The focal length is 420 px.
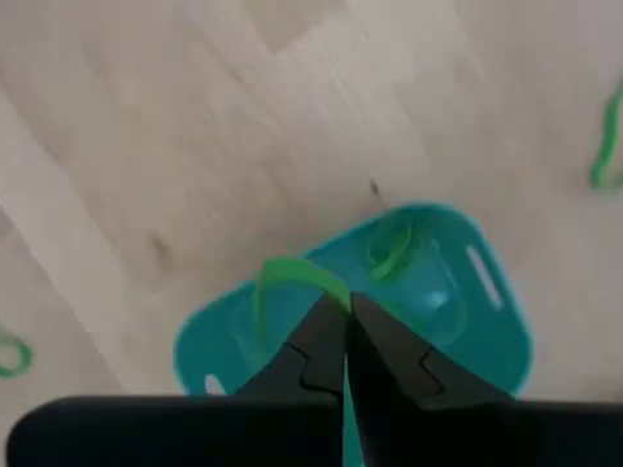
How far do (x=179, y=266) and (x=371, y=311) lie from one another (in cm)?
18.4

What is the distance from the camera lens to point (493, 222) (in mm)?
236

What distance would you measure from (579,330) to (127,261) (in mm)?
269

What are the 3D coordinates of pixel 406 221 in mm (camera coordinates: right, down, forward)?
(51, -7, 228)

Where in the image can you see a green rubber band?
(288, 275)

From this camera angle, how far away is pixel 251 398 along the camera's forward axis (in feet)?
0.118

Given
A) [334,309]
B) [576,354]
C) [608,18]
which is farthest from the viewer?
[576,354]

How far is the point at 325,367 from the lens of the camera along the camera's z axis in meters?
0.066

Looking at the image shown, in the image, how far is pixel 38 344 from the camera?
0.265 meters

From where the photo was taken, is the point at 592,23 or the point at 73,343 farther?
the point at 73,343

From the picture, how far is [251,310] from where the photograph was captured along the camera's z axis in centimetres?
24.9

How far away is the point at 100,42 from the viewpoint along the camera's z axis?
23.4 cm

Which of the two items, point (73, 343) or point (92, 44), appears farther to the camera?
point (73, 343)

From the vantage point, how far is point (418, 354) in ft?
0.234

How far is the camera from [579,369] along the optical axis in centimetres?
24.6

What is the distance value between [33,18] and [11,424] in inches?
10.06

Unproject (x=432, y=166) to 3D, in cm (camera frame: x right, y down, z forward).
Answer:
(6.7, -3.7, 23.4)

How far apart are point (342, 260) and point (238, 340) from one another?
0.079 meters
